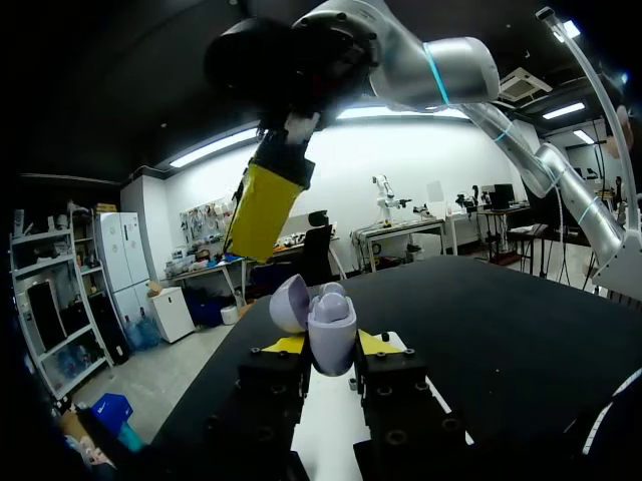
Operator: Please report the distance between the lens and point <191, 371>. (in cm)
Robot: Depth: 133 cm.
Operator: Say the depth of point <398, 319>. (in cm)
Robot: Roughly 35 cm from the viewpoint.
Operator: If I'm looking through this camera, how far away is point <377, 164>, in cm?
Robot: About 305 cm from the camera.
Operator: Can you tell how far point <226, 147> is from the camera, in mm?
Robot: Around 2887 mm.
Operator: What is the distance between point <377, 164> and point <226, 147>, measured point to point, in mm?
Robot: approx 2516 mm
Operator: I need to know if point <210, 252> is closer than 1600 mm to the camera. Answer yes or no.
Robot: no
